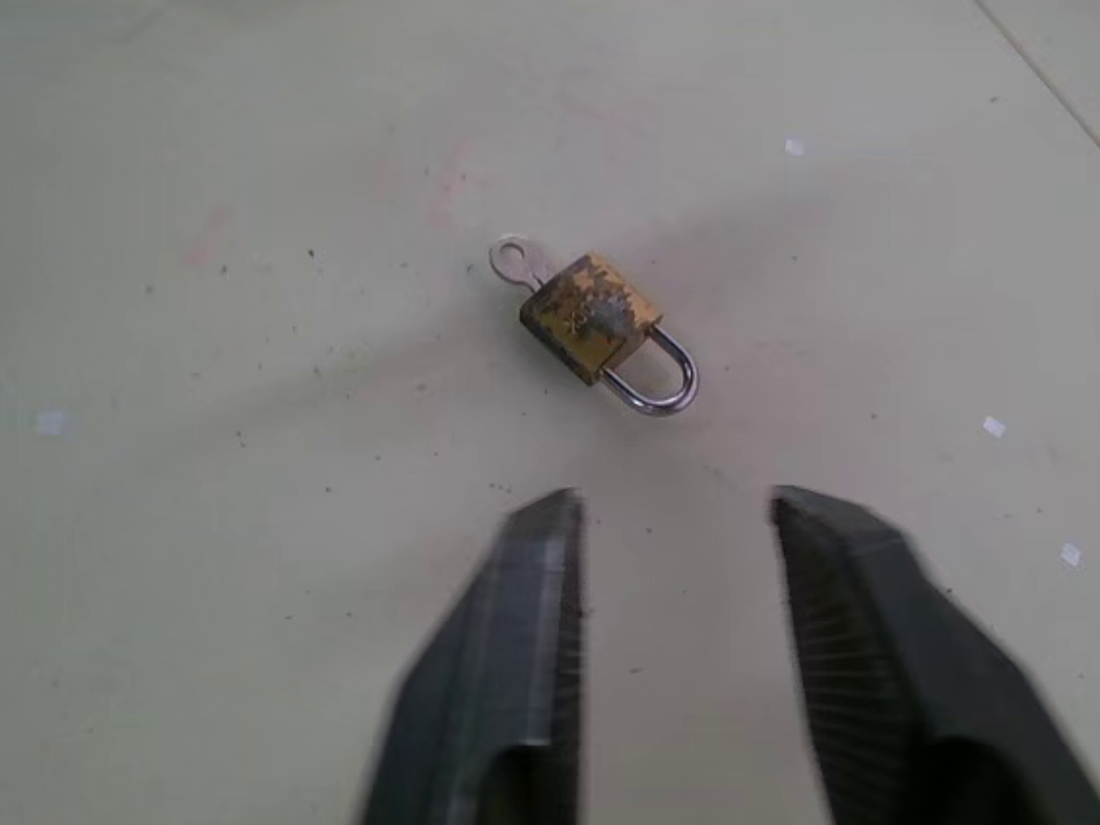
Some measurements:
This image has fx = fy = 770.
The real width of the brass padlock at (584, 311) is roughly 0.9 in.
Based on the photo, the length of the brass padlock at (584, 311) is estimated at 2.3 in.
